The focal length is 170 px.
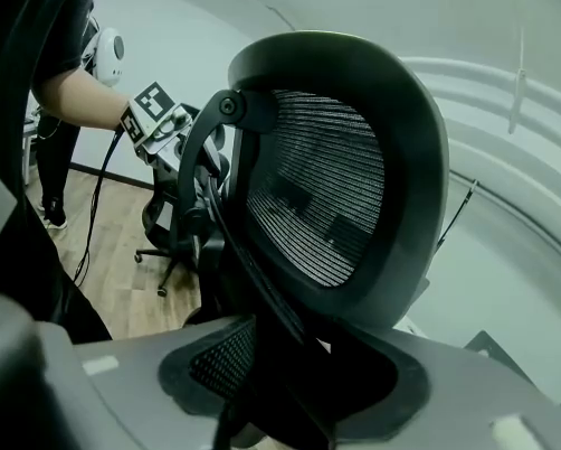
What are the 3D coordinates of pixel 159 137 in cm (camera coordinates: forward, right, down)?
(24.5, -20.9, -15.2)

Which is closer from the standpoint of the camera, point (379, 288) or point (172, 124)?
point (379, 288)

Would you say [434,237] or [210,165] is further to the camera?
[210,165]

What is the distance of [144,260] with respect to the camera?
1212mm

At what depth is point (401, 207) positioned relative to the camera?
6.9 centimetres

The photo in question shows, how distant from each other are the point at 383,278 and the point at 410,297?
2.3cm

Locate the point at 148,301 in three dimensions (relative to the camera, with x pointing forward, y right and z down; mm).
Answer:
(947, -925, 505)

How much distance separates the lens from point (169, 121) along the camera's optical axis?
246 mm

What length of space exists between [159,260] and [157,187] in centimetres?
69.3

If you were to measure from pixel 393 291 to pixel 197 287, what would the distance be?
148.1 centimetres

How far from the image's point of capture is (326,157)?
0.102 meters

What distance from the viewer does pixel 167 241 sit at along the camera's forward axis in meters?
0.950

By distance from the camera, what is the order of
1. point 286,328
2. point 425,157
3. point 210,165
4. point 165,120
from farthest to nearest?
point 210,165 → point 165,120 → point 286,328 → point 425,157

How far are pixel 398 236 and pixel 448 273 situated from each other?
1.357m

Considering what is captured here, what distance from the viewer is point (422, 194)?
0.207 ft

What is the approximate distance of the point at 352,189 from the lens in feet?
0.309

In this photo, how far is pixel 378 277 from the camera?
2.98 inches

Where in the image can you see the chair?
(329, 191)
